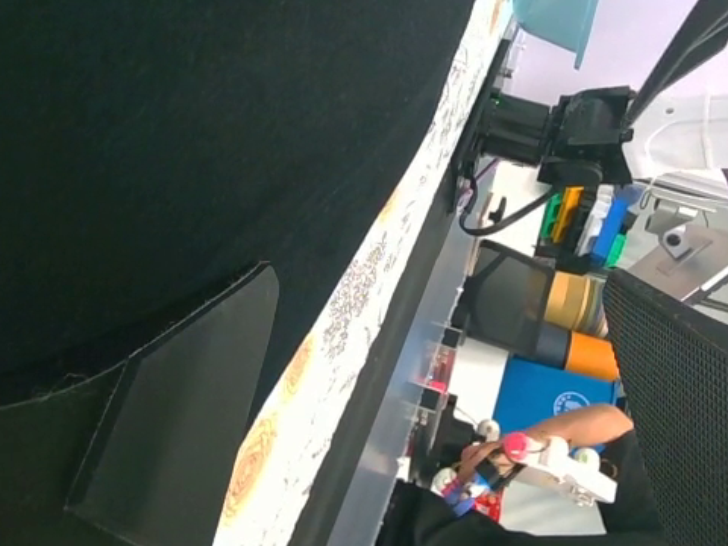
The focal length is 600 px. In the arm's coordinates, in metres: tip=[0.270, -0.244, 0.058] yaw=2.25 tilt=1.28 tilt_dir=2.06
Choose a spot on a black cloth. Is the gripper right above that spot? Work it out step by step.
Black cloth: at (216, 21)
Going straight down, the gripper lands at: (264, 228)
Error right in the image: about 0.015 m, ignoring height (the point only appears left of the landing spot because of the viewpoint)
Error up in the image: about 0.057 m
Image right, in the arm's axes = (cos(yaw), sin(yaw)) = (cos(2.25), sin(2.25)) = (-0.628, 0.778)
Image up, in the arm's axes = (-sin(yaw), cos(yaw)) = (-0.778, -0.628)
Move = error right * image right + error up * image up = 0.015 * (-0.628, 0.778) + 0.057 * (-0.778, -0.628) = (-0.054, -0.024) m
Target = tip + move = (0.270, -0.244) + (-0.054, -0.024) = (0.216, -0.268) m
Length of the move = sqrt((-0.054)^2 + (-0.024)^2) = 0.059 m
Lined up (within 0.02 m)? 0.059 >= 0.02, so no
